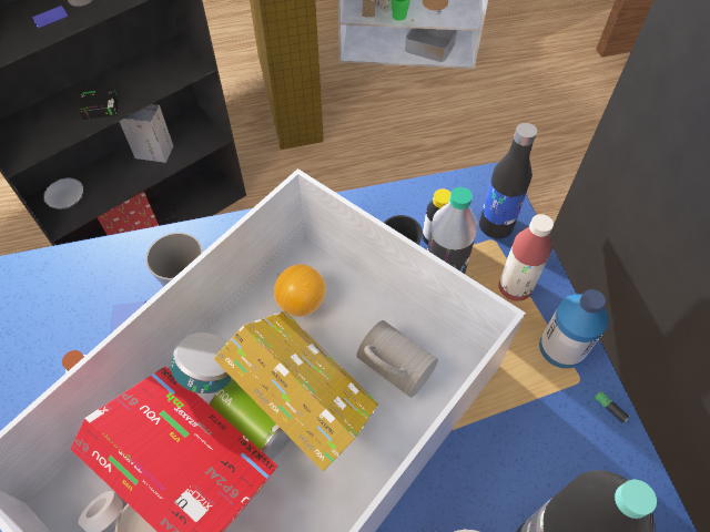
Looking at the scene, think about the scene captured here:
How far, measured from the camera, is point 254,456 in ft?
2.606

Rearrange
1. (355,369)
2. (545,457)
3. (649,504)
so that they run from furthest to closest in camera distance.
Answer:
(355,369) > (545,457) > (649,504)

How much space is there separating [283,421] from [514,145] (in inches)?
20.60

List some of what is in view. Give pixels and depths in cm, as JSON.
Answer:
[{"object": "bottle", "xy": [575, 329], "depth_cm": 87.4}]

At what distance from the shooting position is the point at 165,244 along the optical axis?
0.998 meters

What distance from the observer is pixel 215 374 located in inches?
31.81

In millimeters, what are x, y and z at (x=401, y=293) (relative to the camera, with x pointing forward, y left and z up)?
(998, -73, -44)

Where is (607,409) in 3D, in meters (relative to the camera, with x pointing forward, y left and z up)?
(0.922, -0.367, -0.209)

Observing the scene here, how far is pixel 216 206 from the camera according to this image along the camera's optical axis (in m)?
2.119

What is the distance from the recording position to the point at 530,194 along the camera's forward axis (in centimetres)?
215.5

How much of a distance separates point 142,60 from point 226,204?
0.569m

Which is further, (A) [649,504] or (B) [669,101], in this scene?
(B) [669,101]

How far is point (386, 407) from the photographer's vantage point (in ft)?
3.030

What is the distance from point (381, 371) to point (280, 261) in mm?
279

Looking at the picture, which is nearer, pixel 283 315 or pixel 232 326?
pixel 283 315

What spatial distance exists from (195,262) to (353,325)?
27.7cm

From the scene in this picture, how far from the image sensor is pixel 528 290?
1003 mm

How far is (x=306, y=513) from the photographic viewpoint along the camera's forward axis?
2.759 ft
